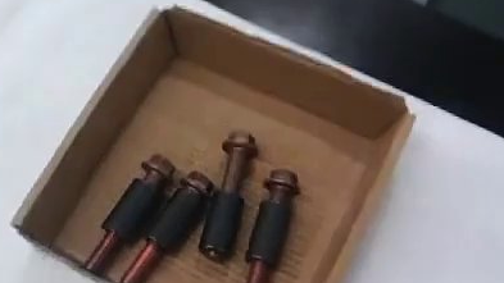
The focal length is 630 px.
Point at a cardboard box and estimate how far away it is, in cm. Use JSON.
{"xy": [78, 158], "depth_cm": 34.7}
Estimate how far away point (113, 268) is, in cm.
34.5
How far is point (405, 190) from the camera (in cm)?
35.8
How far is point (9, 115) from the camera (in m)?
0.386
